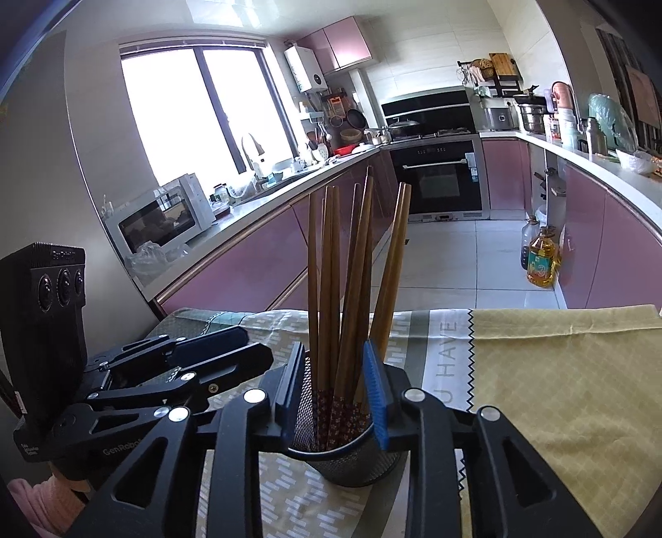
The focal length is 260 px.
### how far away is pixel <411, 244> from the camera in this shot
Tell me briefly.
Roughly 203.6 centimeters.

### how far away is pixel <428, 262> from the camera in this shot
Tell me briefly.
Roughly 174.1 centimeters.

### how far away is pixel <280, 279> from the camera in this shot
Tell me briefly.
Roughly 107.2 centimeters.

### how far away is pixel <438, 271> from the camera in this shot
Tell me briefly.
Roughly 161.3 centimeters.

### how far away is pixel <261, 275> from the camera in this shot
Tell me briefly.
Roughly 97.6 centimeters.

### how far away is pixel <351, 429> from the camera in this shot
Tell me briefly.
Roughly 15.5 centimeters.

